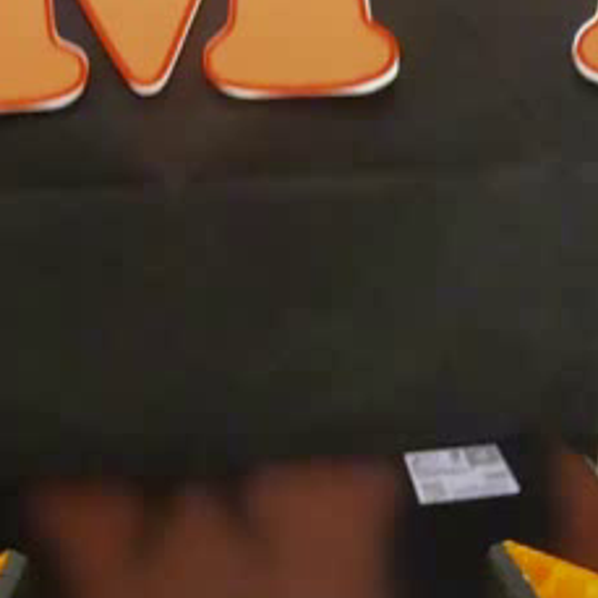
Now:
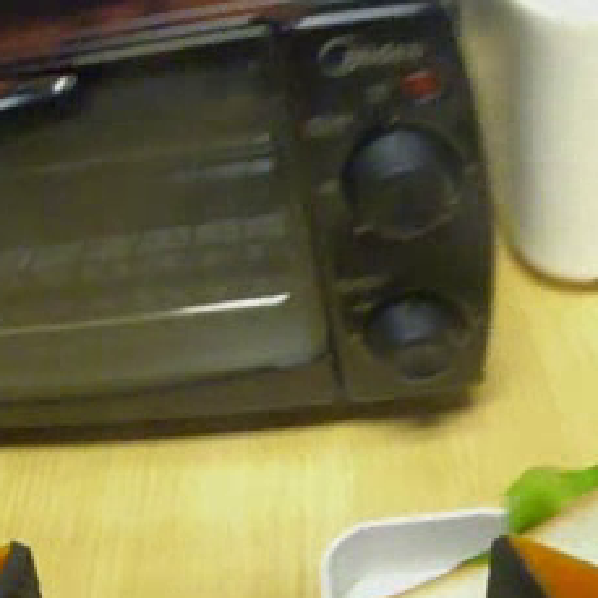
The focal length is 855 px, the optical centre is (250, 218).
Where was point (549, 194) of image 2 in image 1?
out of view
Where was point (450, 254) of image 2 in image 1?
out of view
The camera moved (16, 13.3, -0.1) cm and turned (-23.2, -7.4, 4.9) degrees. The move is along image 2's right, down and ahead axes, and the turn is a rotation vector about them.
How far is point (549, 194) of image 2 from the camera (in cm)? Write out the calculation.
Match in image 1: out of view, so can't triangulate
Estimated depth ≈ 36.3 cm
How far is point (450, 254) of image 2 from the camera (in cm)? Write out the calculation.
Match in image 1: out of view, so can't triangulate
Estimated depth ≈ 28.3 cm
